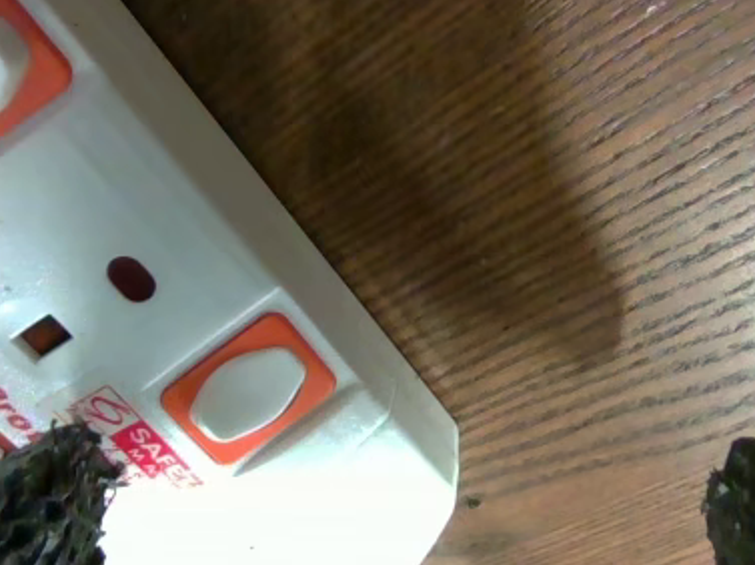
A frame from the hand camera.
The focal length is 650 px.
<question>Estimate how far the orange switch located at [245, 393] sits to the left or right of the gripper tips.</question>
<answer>2.4 centimetres to the left</answer>
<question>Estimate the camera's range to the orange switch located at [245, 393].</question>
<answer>9.3 centimetres</answer>
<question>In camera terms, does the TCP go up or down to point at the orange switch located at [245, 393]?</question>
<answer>up</answer>
